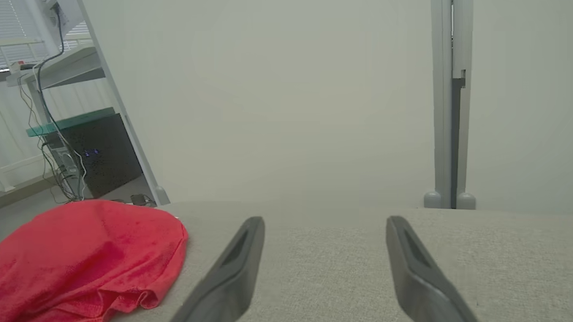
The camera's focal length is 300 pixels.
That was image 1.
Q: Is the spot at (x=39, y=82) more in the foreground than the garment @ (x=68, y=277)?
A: no
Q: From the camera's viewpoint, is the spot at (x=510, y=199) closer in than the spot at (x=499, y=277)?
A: no
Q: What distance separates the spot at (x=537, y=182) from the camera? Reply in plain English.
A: Seen from the camera, the spot at (x=537, y=182) lies at a depth of 55.1 centimeters.
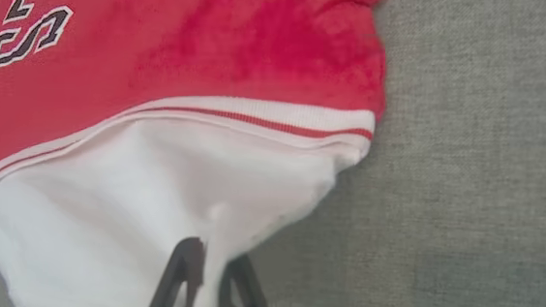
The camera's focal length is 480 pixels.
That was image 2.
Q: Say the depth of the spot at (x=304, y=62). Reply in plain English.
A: From the viewpoint of this photo, the spot at (x=304, y=62) is 18.3 centimeters away.
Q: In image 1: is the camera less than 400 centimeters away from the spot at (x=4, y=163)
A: yes
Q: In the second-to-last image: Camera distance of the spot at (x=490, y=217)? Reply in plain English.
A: The camera sees the spot at (x=490, y=217) at a depth of 32.8 centimeters.
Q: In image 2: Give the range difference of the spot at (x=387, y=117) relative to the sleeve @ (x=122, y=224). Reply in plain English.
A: Measured from the camera, the spot at (x=387, y=117) sits behind the sleeve @ (x=122, y=224) by 4.1 centimeters.
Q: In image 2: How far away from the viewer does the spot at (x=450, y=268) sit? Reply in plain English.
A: By my estimate, the spot at (x=450, y=268) is 16.5 centimeters from the camera.
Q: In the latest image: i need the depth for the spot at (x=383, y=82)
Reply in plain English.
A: The spot at (x=383, y=82) is at a depth of 18.0 centimeters.
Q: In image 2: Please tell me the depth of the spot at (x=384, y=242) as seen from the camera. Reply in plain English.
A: The depth of the spot at (x=384, y=242) is 17.3 centimeters.
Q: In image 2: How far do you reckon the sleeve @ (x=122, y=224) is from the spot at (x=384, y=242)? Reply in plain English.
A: The Euclidean distance from the sleeve @ (x=122, y=224) to the spot at (x=384, y=242) measures 9.2 centimeters.
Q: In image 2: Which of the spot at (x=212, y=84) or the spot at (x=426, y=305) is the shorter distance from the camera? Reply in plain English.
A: Between the spot at (x=212, y=84) and the spot at (x=426, y=305), the lens is nearest to the spot at (x=426, y=305).
